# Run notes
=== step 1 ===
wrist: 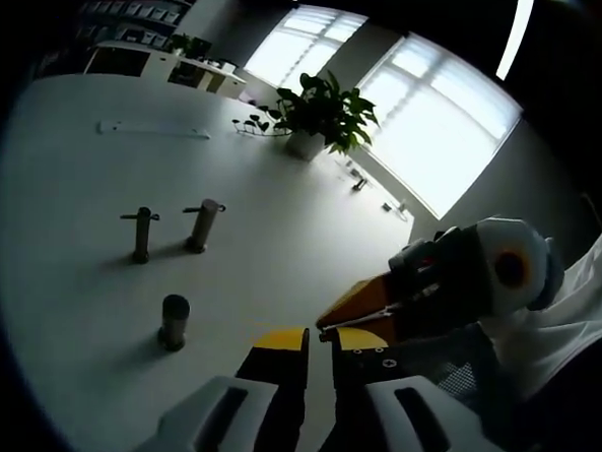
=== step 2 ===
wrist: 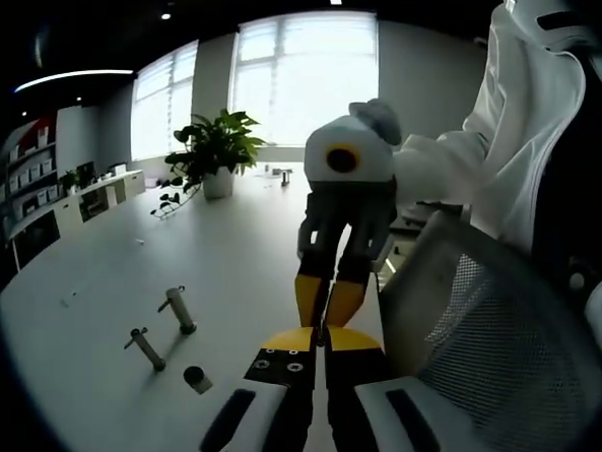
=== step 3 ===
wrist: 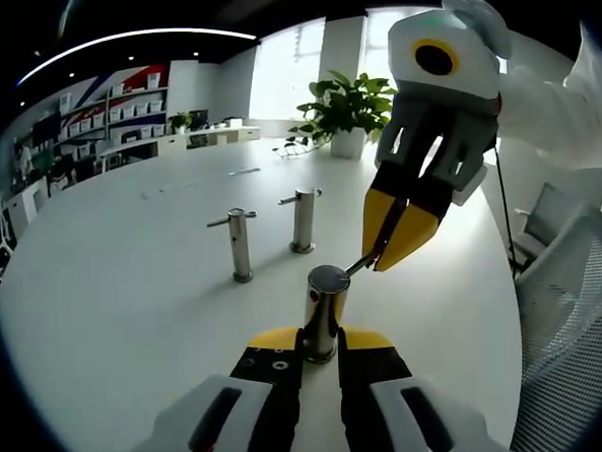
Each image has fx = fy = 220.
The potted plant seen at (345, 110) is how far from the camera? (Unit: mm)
Approx. 707 millimetres
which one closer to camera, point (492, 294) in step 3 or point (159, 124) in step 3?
Point (492, 294) in step 3
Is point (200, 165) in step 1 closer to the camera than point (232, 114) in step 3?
Yes
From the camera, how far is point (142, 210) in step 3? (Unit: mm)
Approx. 295 millimetres
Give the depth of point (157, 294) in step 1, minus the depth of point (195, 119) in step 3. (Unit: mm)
-2937 millimetres
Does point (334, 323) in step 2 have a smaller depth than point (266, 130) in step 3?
Yes
